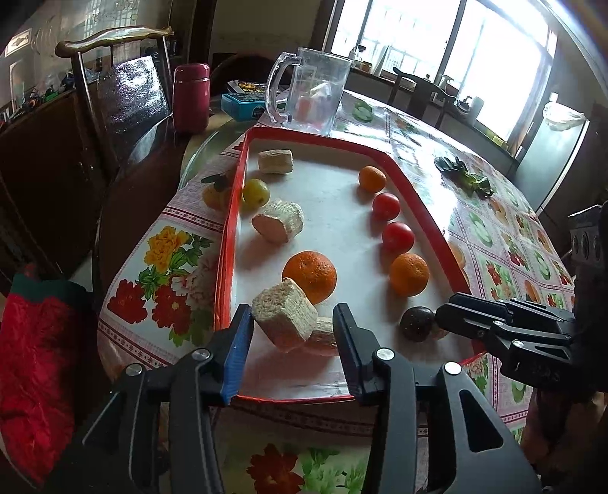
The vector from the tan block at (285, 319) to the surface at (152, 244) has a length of 14.0 cm.
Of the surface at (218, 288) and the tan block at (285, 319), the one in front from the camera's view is the tan block at (285, 319).
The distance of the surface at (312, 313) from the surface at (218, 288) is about 5.5 cm.
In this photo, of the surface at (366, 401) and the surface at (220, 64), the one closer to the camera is the surface at (366, 401).
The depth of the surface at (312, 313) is 12.1 cm.
